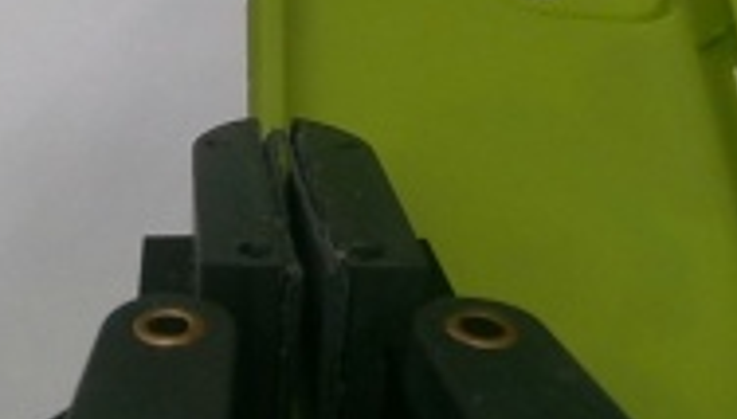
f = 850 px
Question: From where this photo was taken, how far away is the case near (554, 127)? Use metres. Use a full sentence.
Answer: The camera depth at the case near (554, 127) is 0.118 metres.

Question: Depth reading at point (633, 150)? Use metres. Use a full sentence.
Answer: The camera's distance to point (633, 150) comes out to 0.120 metres.

Question: Relative to the camera, is point (495, 33) nearer than point (413, 279)? Write 1 for yes and 0 for no.
Answer: 0

